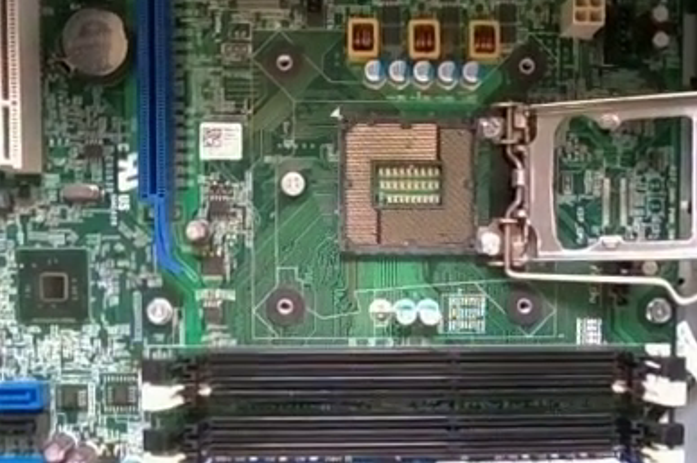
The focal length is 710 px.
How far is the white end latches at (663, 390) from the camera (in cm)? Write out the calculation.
Actual size ≈ 1.2 cm
Opposite edges: (643, 386), (686, 396)
Apparent size = √((686 - 643)² + (396 - 386)²) = 44 px
Distance from the camera = focal length × actual size / apparent size = 710 × 1.2 / 44 = 19.4 cm
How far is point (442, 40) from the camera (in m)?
0.217
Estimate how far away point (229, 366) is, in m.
0.216
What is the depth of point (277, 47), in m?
0.217
